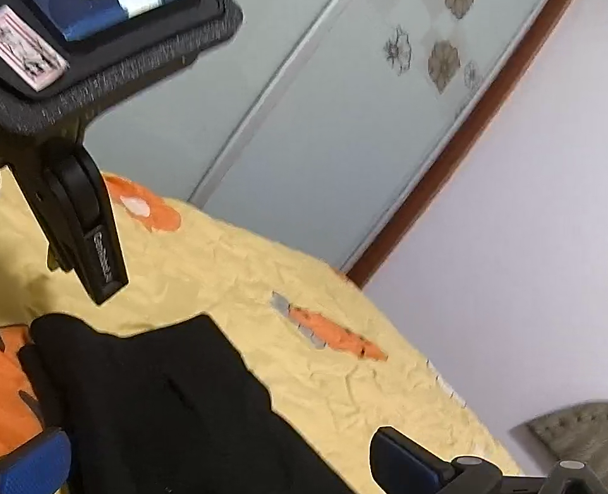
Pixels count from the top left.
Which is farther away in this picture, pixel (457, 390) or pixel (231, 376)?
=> Pixel (457, 390) is farther.
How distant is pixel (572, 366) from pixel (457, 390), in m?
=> They're about 0.39 m apart.
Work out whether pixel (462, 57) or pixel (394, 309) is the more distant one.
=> pixel (394, 309)
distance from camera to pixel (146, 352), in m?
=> Pixel (146, 352) sits about 0.26 m away.
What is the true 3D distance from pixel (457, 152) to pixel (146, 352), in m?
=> About 1.50 m, straight-line.
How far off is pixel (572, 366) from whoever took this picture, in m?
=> It's 1.24 m away.
